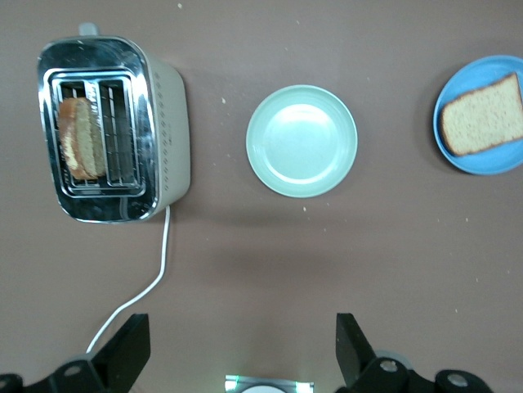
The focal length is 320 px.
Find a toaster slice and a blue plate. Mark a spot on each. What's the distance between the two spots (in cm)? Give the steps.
Toaster slice: at (78, 139), depth ≈ 38.7 cm
Blue plate: at (482, 164), depth ≈ 57.0 cm
Difference across the image ≈ 62.6 cm
Depth difference = 57.0 − 38.7 = 18.3 cm
Straight-line distance = √(difference across the image² + depth difference²) = √(62.6² + 18.3²) = 65.2 cm
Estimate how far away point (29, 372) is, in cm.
72.1
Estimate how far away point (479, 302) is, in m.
0.64
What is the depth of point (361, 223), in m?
0.62
